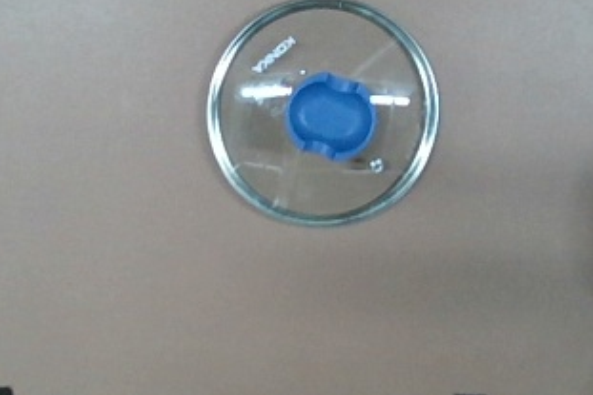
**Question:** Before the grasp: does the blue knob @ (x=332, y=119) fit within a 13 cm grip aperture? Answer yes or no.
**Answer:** yes

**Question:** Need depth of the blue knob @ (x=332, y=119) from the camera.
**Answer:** From the lens, the blue knob @ (x=332, y=119) is about 51 cm away.

